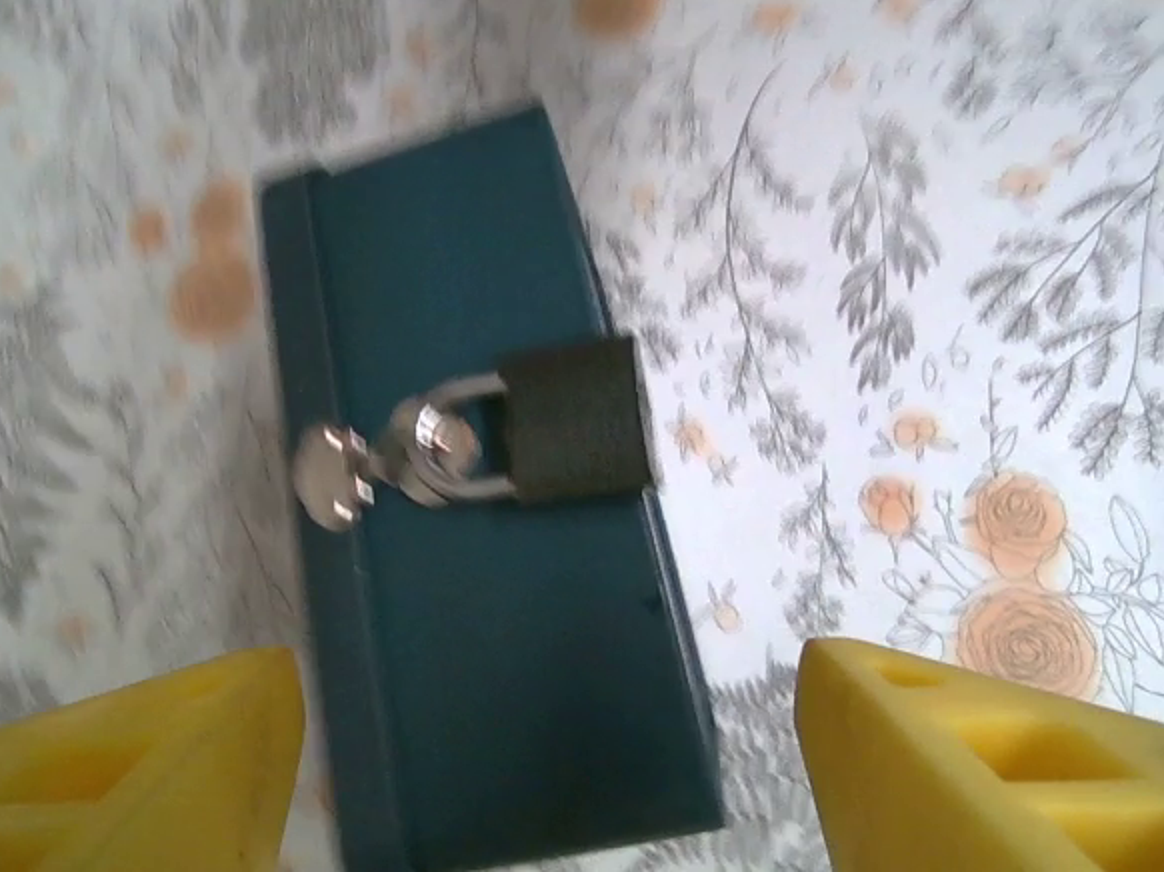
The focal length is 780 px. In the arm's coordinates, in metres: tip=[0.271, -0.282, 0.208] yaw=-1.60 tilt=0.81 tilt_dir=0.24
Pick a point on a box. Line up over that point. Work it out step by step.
Box: pixel (469, 681)
Going straight down, the gripper lands at: (632, 667)
Gap right in the image ≈ -0.033 m
Gap up in the image ≈ -0.003 m
Image right, in the arm's axes = (cos(yaw), sin(yaw)) = (cos(-1.60), sin(-1.60)) = (-0.029, -1.000)
Image up, in the arm's axes = (-sin(yaw), cos(yaw)) = (1.000, -0.029)
Move = gap right × image right + gap up × image up = -0.033 × (-0.029, -1.000) + (-0.003) × (1.000, -0.029) = (-0.002, 0.033) m
Goal = tip + move = (0.271, -0.282) + (-0.002, 0.033) = (0.269, -0.249) m
Length of the move = √((-0.002)² + 0.033²) = 0.033 m
Lined up before the move (within 0.02 m)? 0.033 ≥ 0.02, so no
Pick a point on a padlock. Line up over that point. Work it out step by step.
Padlock: pixel (577, 423)
Going straight down, the gripper lands at: (632, 667)
Gap right in the image ≈ -0.006 m
Gap up in the image ≈ 0.045 m
Image right, in the arm's axes = (cos(yaw), sin(yaw)) = (cos(-1.60), sin(-1.60)) = (-0.029, -1.000)
Image up, in the arm's axes = (-sin(yaw), cos(yaw)) = (1.000, -0.029)
Move = gap right × image right + gap up × image up = -0.006 × (-0.029, -1.000) + 0.045 × (1.000, -0.029) = (0.045, 0.005) m
Goal = tip + move = (0.271, -0.282) + (0.045, 0.005) = (0.316, -0.277) m
Length of the move = √(0.045² + 0.005²) = 0.045 m
Lined up before the move (within 0.02 m)? 0.045 ≥ 0.02, so no
